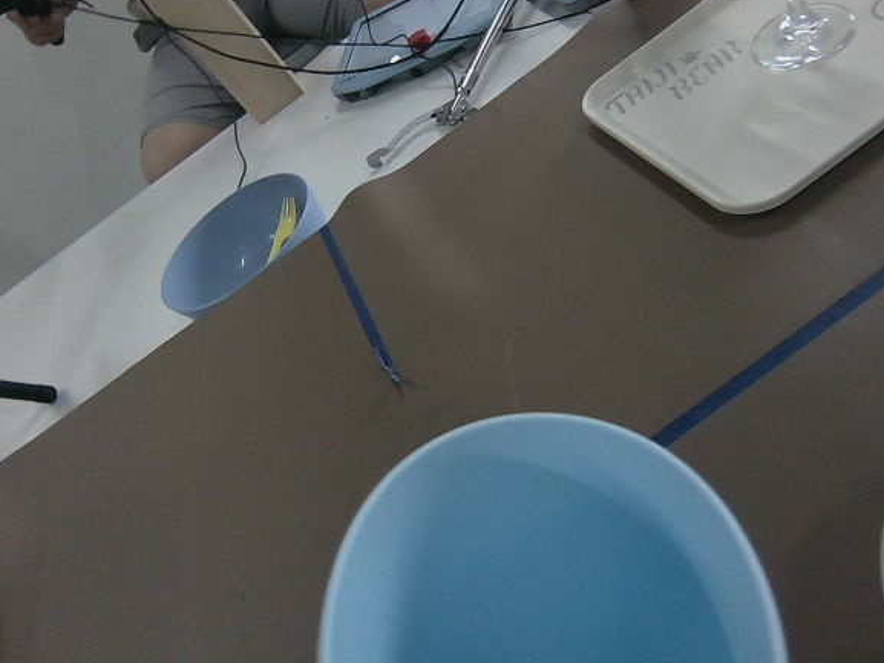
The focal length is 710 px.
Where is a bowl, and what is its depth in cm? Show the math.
Location: (222, 253)
Edges: (161, 295), (308, 187)
Size in pixels = sqrt((308 - 161)^2 + (295 - 187)^2) = 182 px
True size: about 19.3 cm
Distance from the camera = focal length * true size / size in pixels = 710 * 19.3 / 182 = 75.3 cm
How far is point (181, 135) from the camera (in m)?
1.27
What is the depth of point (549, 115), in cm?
60.7
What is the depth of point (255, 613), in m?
0.43
